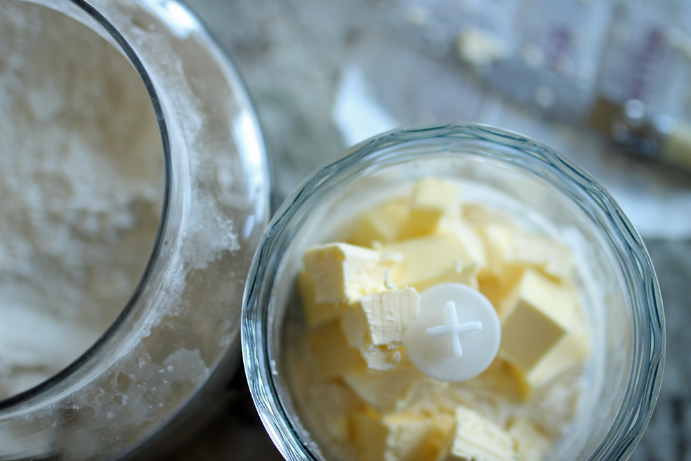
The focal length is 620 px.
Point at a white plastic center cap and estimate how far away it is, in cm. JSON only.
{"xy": [453, 333], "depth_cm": 14.0}
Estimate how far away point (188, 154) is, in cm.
15.0
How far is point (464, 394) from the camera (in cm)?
16.3
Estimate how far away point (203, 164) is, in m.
0.154
